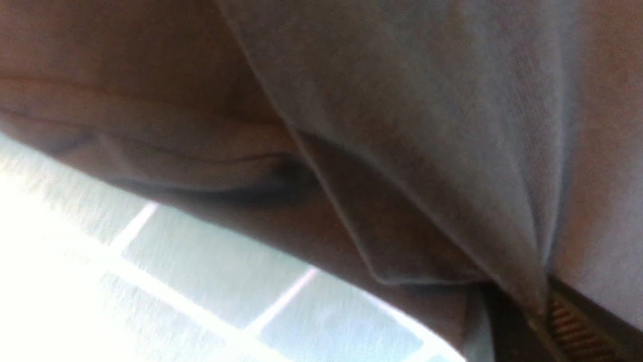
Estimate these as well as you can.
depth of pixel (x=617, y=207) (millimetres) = 127
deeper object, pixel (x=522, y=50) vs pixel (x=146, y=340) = pixel (x=146, y=340)
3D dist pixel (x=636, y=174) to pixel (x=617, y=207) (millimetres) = 10
